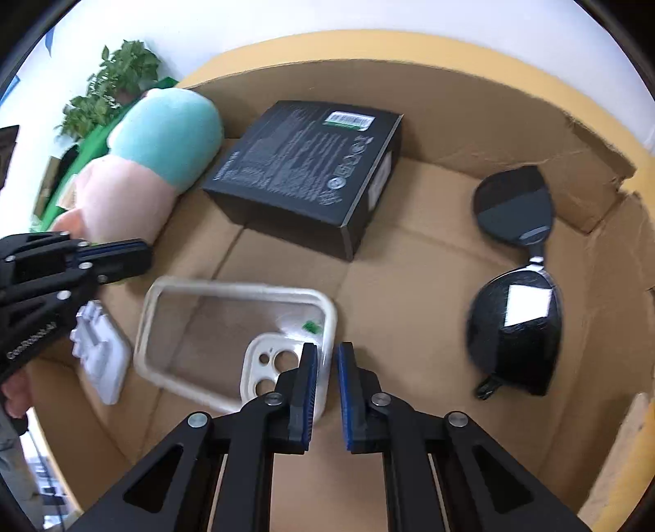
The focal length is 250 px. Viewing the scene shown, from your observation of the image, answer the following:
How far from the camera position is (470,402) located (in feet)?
0.272

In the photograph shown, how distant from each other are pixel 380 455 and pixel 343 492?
24 millimetres

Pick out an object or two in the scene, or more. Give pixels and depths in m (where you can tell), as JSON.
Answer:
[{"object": "green plant", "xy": [111, 82]}, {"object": "cardboard box", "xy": [409, 287], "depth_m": 0.105}]

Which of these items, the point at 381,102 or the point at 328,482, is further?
the point at 381,102

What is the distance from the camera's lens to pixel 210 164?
0.167 m

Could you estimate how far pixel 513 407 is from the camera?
7.7 cm

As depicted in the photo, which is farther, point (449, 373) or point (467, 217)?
point (467, 217)

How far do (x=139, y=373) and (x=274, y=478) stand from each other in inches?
4.14

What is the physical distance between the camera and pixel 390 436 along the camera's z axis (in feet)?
0.204

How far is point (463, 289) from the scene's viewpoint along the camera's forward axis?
9.9 centimetres

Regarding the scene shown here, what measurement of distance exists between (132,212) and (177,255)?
4.2 centimetres

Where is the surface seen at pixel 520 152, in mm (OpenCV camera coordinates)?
(114, -78, 100)

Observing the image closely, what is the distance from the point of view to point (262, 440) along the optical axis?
0.056m

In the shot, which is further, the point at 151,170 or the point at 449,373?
the point at 151,170

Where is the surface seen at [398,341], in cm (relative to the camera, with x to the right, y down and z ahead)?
(3.0, 2.3, 9.9)

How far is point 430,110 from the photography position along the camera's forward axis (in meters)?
0.114

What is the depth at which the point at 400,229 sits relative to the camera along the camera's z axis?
116 mm

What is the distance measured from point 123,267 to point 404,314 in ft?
0.420
